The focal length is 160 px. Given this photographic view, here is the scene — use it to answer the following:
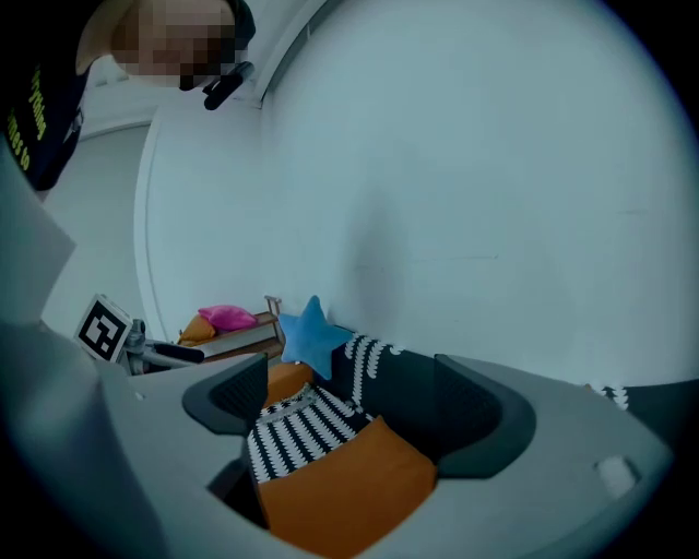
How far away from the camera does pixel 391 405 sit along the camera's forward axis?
458 mm

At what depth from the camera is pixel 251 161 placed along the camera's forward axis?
1.079m

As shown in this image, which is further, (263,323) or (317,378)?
(263,323)

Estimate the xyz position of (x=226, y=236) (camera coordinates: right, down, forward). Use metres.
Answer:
(-0.905, -0.292, 1.026)

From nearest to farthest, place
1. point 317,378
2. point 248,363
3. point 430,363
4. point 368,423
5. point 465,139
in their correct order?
point 248,363 < point 465,139 < point 430,363 < point 368,423 < point 317,378

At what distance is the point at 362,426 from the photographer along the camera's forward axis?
1.596ft

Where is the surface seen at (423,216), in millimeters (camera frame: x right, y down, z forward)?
(183, -150, 382)

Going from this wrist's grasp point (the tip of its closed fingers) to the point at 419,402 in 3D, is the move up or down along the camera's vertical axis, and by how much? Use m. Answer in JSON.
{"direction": "down", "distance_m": 0.312}

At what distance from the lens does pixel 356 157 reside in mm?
498

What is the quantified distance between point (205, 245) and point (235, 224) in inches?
10.37

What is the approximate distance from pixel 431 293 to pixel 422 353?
19.4cm

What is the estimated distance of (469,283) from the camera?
12.83 inches

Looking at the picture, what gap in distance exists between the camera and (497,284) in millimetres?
278

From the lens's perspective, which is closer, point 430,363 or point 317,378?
point 430,363

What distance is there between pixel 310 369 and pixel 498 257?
0.820m

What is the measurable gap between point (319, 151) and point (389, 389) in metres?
1.000

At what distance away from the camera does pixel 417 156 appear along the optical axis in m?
0.351

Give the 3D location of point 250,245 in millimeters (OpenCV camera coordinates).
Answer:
(-759, -237, 1136)

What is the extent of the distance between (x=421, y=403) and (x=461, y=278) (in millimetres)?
366

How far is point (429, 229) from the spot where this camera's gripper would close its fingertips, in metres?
0.377

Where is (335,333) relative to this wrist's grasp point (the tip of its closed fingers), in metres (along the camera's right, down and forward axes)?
(-0.054, 0.188, 0.563)

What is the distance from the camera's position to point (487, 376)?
61 millimetres

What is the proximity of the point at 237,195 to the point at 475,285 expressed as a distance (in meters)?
1.500

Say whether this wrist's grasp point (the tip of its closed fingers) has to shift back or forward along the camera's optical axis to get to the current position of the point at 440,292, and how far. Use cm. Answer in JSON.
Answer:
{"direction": "forward", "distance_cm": 27.6}

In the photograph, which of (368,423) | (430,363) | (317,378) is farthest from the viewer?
(317,378)

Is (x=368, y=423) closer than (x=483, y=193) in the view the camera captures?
No

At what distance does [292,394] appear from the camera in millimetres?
644
